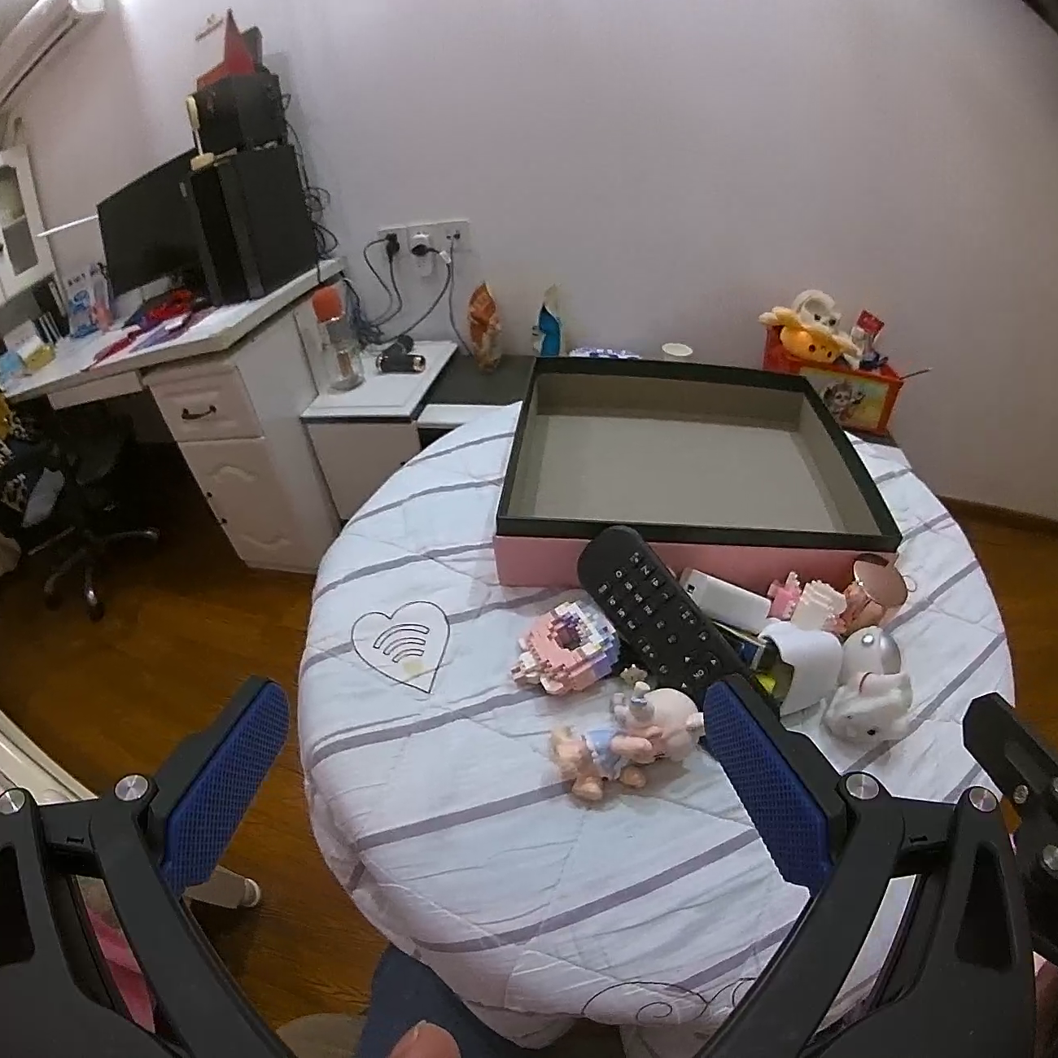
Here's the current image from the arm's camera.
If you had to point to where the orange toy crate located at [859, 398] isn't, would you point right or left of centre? left
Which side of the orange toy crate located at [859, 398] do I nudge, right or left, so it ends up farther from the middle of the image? left
